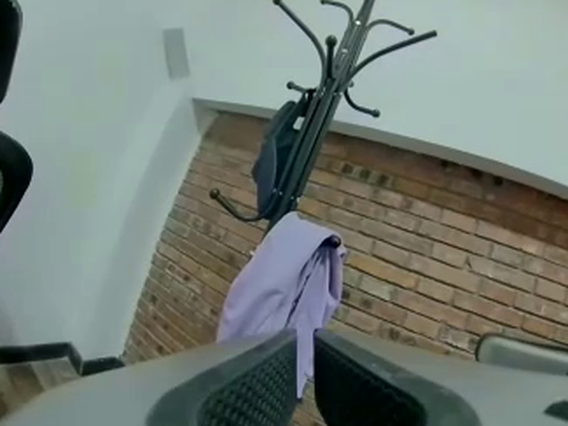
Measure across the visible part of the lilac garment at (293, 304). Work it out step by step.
True size ~ 17.0 cm
Edge pixels: (234, 277), (328, 320)
Size in pixels = sqrt((328 - 234)**2 + (320 - 277)**2) = 103 px
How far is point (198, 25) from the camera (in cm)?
100.2
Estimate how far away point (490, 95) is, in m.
0.675
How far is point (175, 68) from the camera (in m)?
1.047
